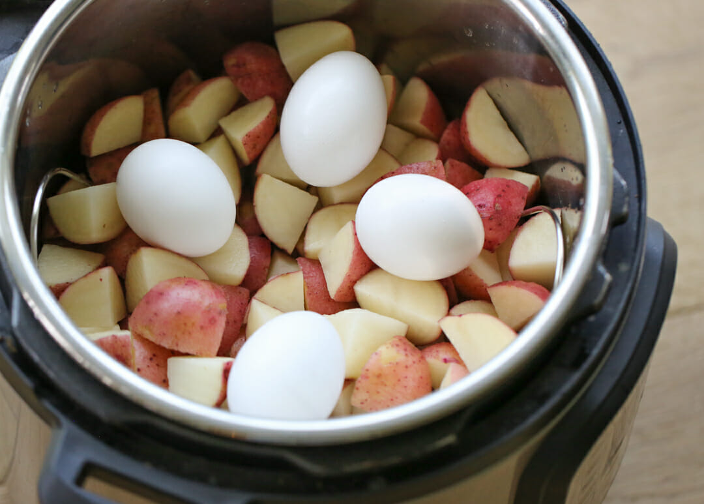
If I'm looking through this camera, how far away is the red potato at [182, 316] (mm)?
393
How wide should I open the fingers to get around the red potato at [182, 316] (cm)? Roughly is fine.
4
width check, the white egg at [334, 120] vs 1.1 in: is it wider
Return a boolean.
True
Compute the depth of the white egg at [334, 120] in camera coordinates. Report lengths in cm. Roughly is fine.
42
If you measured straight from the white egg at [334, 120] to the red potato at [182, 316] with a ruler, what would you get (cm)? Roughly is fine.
10
